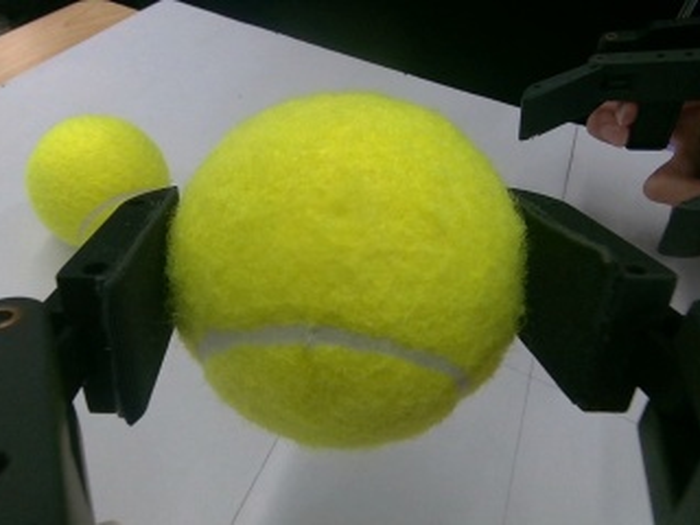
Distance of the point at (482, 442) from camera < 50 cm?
Yes

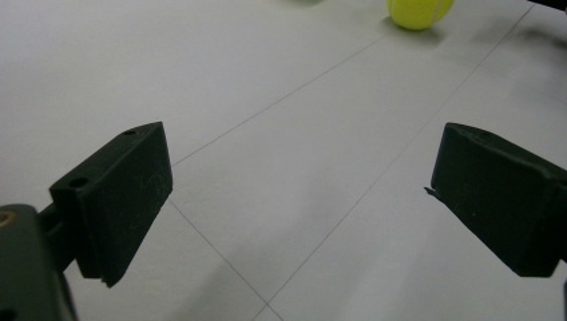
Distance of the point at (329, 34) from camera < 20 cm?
No

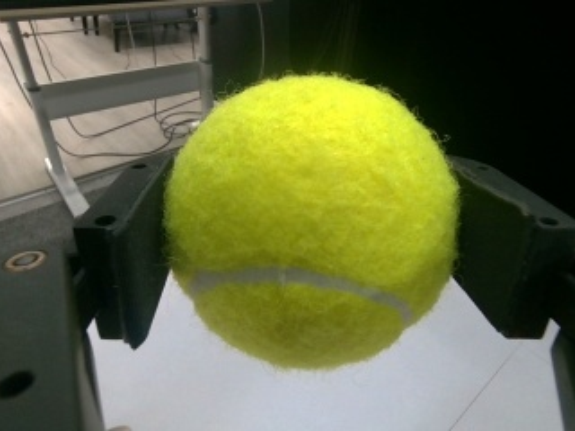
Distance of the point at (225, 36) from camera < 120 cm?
No

